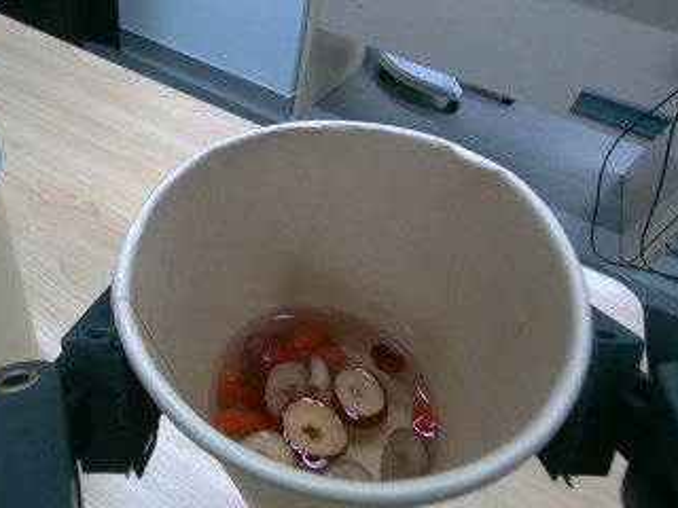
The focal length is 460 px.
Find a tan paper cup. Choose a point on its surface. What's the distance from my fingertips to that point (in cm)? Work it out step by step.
Where the fingertips would meet: at (321, 289), depth ≈ 11.2 cm
Tan paper cup: at (357, 219), depth ≈ 12.3 cm
Forward = object depth − fingertip depth = 12.3 − 11.2 = 1.1 cm
Right of the fingertips ≈ 1.0 cm
Down from the fingertips ≈ -1.8 cm
Straight-line distance = √(forward² + right² + down²) = √(1.1² + 1.0² + (-1.8)²) = 2.3 cm
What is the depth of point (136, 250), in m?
0.078
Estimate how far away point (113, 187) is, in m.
0.361
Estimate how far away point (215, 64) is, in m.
1.688
